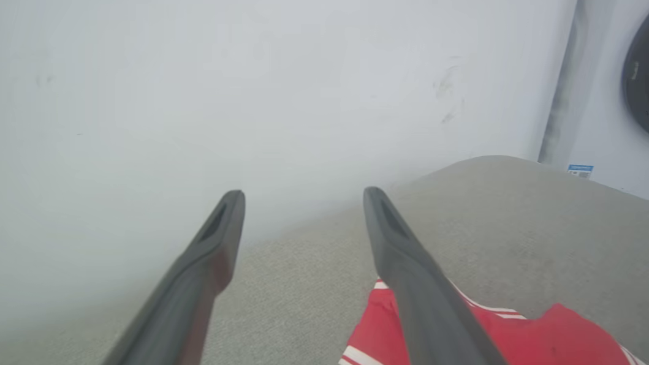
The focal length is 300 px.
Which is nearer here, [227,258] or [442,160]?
[227,258]

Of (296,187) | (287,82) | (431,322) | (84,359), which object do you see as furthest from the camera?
(296,187)

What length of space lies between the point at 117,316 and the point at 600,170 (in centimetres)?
135.4

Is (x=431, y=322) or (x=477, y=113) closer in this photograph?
(x=431, y=322)

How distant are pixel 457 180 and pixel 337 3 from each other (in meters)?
0.376

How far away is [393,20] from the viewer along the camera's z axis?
579 mm

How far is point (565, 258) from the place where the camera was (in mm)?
349

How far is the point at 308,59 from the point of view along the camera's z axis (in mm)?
523

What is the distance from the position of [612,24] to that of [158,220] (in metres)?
1.254

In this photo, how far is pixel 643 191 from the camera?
3.176 ft

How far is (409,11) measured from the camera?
23.24 inches

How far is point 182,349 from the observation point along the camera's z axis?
0.198 ft

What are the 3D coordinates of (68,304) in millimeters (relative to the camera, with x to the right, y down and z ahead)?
(-420, 201, 471)

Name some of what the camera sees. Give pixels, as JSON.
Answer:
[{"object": "garment", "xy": [541, 351]}]

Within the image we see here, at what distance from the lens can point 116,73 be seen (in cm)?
39.3

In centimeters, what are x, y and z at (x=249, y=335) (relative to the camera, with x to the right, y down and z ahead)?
(-7.2, 14.7, 28.8)

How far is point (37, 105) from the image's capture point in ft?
1.188

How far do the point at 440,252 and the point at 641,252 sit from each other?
0.797 feet
